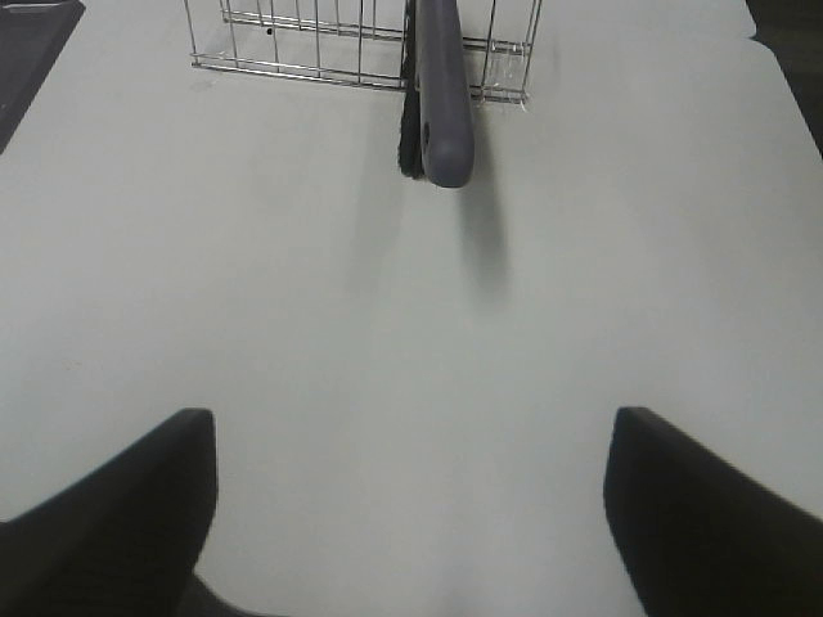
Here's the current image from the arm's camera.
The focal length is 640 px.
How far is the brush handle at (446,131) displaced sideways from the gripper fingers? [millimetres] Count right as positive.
22
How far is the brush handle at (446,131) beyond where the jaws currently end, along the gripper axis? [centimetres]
22.1
